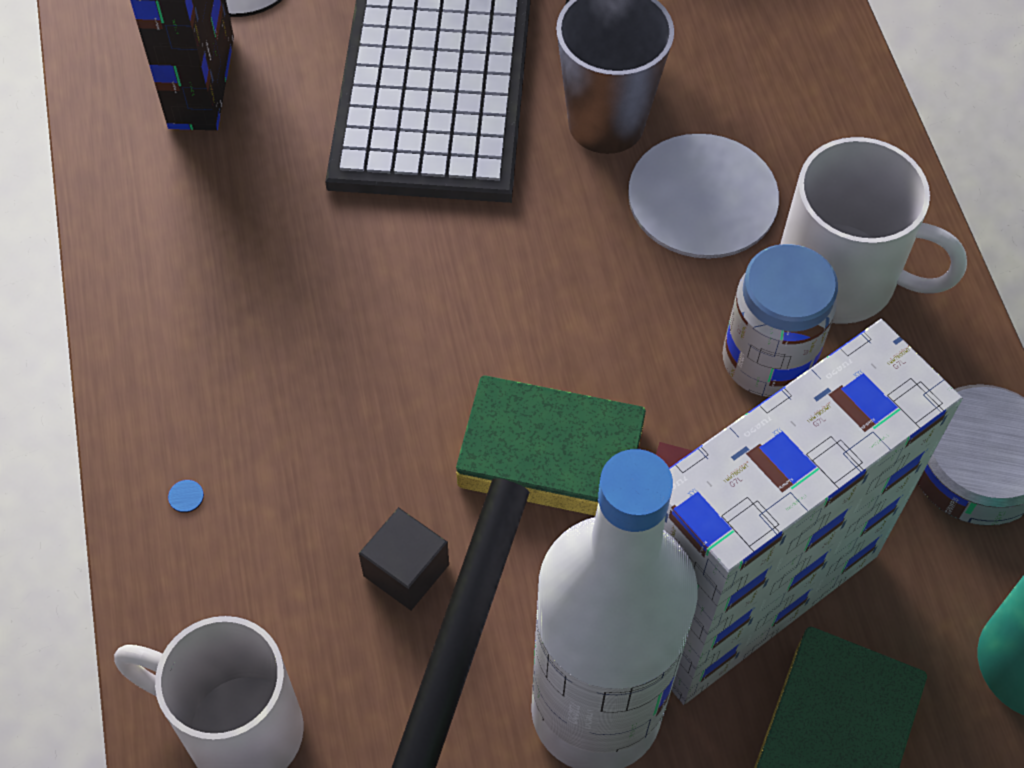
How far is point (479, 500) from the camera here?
3.146 feet

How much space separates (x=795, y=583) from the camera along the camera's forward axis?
841 mm

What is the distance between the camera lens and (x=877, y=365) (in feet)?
2.54

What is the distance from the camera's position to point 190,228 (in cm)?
105.9

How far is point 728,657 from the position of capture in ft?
2.87

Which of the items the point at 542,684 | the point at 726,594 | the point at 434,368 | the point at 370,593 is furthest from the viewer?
the point at 434,368

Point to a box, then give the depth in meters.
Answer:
[801, 494], 0.739 meters

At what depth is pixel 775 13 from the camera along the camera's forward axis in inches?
45.71

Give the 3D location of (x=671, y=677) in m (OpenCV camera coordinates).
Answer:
(0.081, 0.149, 0.778)

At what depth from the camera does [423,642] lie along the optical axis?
91.3 cm

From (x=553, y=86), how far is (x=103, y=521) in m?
0.45

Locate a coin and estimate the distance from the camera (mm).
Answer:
(185, 496), 956 mm

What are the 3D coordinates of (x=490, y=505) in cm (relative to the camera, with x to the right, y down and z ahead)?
(-1.2, 6.5, 82.4)

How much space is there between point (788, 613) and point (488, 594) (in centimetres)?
19.3

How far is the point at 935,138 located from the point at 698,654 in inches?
62.84

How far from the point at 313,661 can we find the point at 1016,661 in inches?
15.83

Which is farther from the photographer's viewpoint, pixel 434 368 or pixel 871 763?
pixel 434 368

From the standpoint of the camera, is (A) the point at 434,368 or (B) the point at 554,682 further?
(A) the point at 434,368

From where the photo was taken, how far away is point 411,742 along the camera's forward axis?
0.78 m
